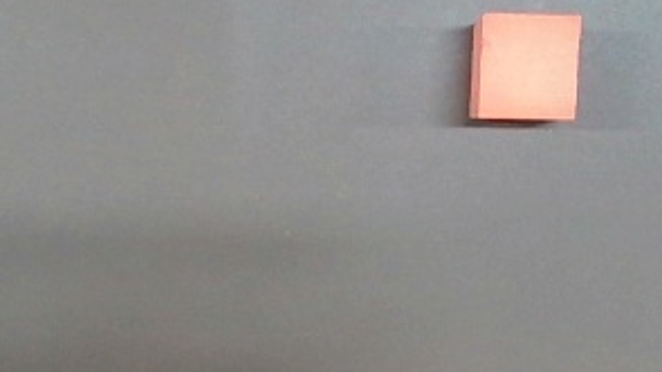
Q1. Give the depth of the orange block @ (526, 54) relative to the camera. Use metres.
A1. 0.534 m

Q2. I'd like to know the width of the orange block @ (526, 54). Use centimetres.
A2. 6.4 cm

